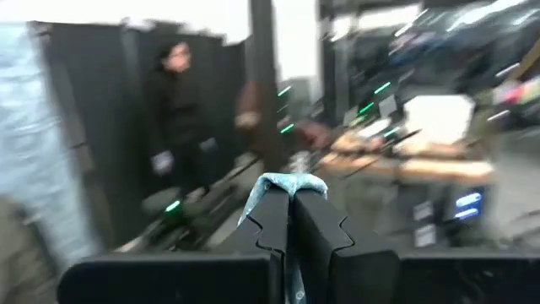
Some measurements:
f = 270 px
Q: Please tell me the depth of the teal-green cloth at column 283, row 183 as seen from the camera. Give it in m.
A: 0.10 m
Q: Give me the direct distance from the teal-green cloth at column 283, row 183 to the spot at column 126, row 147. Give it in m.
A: 2.38 m
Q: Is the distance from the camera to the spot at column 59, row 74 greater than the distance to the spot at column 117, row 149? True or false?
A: false
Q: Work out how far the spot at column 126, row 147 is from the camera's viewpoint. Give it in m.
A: 2.19 m
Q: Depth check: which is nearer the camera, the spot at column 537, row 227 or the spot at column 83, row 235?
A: the spot at column 83, row 235
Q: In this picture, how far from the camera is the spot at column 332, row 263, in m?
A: 0.06 m
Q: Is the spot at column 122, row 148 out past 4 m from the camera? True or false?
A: false
